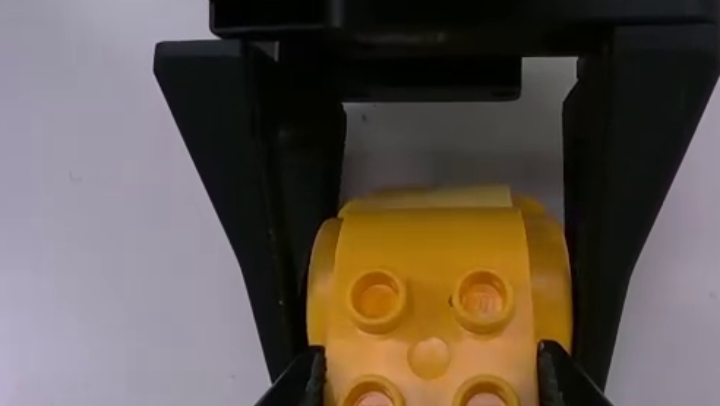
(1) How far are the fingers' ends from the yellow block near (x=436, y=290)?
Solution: 0.6 inches
